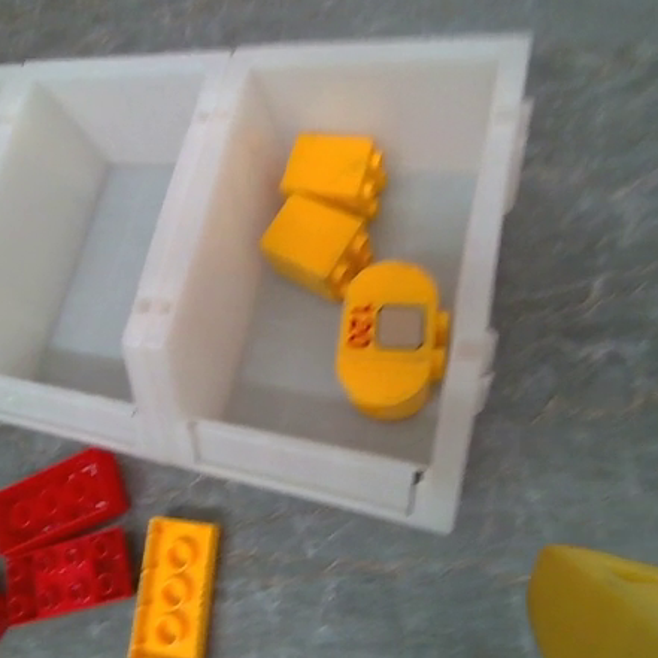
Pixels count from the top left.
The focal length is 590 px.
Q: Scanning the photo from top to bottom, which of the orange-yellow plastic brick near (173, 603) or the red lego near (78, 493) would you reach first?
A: the red lego
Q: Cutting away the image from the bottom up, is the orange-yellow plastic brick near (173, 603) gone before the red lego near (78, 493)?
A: yes
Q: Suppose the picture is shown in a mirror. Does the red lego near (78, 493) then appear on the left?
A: no
